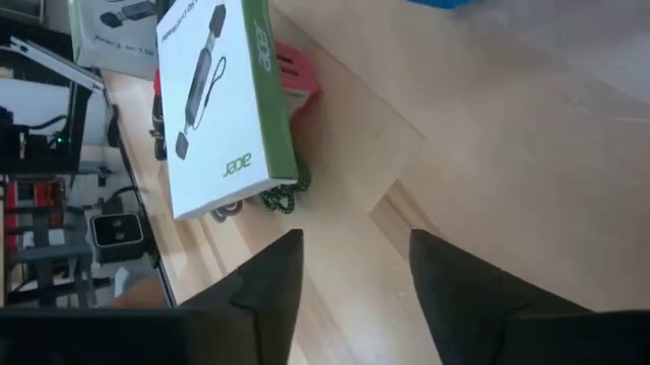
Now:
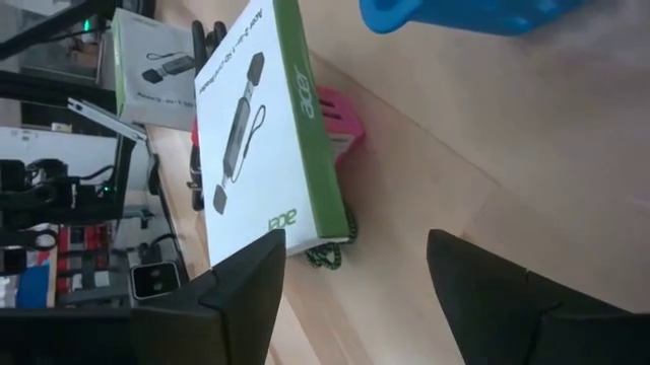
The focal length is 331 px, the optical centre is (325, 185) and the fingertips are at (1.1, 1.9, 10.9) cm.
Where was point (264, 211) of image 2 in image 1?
[222, 156]
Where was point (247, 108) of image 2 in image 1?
[208, 60]
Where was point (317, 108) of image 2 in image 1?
[274, 63]
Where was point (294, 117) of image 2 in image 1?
[251, 68]
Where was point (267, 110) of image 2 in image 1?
[227, 61]
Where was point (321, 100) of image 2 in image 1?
[280, 56]
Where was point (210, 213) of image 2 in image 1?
[173, 160]
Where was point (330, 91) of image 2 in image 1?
[290, 48]
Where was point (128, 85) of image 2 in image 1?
[85, 27]
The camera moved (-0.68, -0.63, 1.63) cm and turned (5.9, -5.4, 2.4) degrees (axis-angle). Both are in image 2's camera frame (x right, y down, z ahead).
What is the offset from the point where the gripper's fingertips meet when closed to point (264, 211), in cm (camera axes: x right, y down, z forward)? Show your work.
Match in image 1: (222, 156)
Lens distortion: small
Without the rotation = (222, 156) rotated by (-5.9, 5.4, -2.4) degrees = (255, 194)
Parallax in y = 194 - 211 = -17 px
Pixels from centre = 194 - 185 = 9 px
Depth = (focal length * move down - pixels from centre * move ahead) / parallax = (331 * (-0.63) - 9 * 1.63) / (-17) = (-208.53 - 14.67) / (-17) = -223.2 / (-17) = 13.1 cm
Right of the camera = (x - centre x) * depth / focal length = (264 - 325) * 13.1 / 331 = -2.4 cm
Down from the camera = (y - centre y) * depth / focal length = (211 - 185) * 13.1 / 331 = 1.0 cm
Offset = (right, down, depth) - fingertips = (-2.4, 1.0, 13.1) - (1.1, 1.9, 10.9) = (-3.5, -0.9, 2.2) cm
Between the fingers? no
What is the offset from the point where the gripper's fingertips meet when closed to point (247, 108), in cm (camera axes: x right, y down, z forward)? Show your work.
Match in image 1: (208, 60)
Lens distortion: small
Without the rotation = (208, 60) rotated by (-5.9, 5.4, -2.4) degrees = (241, 105)
Parallax in x = 241 - 247 = -6 px, too small to triangulate
Estimated depth ~ 14.7 cm
Right of the camera = (x - centre x) * depth / focal length = (247 - 325) * 14.7 / 331 = -3.5 cm
Down from the camera = (y - centre y) * depth / focal length = (108 - 185) * 14.7 / 331 = -3.4 cm
Offset = (right, down, depth) - fingertips = (-3.5, -3.4, 14.7) - (1.1, 1.9, 10.9) = (-4.6, -5.3, 3.8) cm
Between the fingers? no
